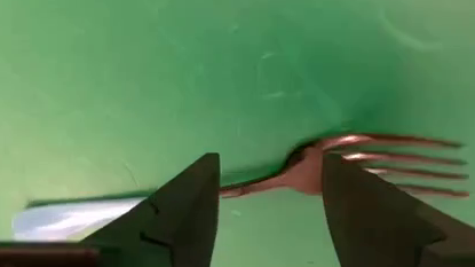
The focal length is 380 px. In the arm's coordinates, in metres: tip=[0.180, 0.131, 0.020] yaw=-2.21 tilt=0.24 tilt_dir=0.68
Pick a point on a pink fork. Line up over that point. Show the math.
Pink fork: pixel (298, 177)
Where the gripper would land: (285, 133)
Error right in the image: about 0.006 m
Error up in the image: about -0.016 m
Image right, in the arm's axes = (cos(yaw), sin(yaw)) = (cos(-2.21), sin(-2.21)) = (-0.597, -0.803)
Image up, in the arm's axes = (-sin(yaw), cos(yaw)) = (0.803, -0.597)
Move = error right * image right + error up * image up = 0.006 * (-0.597, -0.803) + (-0.016) * (0.803, -0.597) = (-0.016, 0.005) m
New position = tip + move = (0.180, 0.131) + (-0.016, 0.005) = (0.164, 0.136) m
Distance to move = sqrt((-0.016)^2 + 0.005^2) = 0.017 m
Already lined up (within 0.02 m)? 0.017 < 0.02, so yes
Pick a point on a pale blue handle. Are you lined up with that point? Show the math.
Pale blue handle: pixel (46, 224)
Where the gripper would land: (285, 133)
Error right in the image: about -0.110 m
Error up in the image: about -0.056 m
Image right, in the arm's axes = (cos(yaw), sin(yaw)) = (cos(-2.21), sin(-2.21)) = (-0.597, -0.803)
Image up, in the arm's axes = (-sin(yaw), cos(yaw)) = (0.803, -0.597)
Move = error right * image right + error up * image up = -0.110 * (-0.597, -0.803) + (-0.056) * (0.803, -0.597) = (0.021, 0.122) m
New position = tip + move = (0.180, 0.131) + (0.021, 0.122) = (0.201, 0.253) m
Distance to move = sqrt(0.021^2 + 0.122^2) = 0.124 m
Lined up (within 0.02 m)? 0.124 >= 0.02, so no
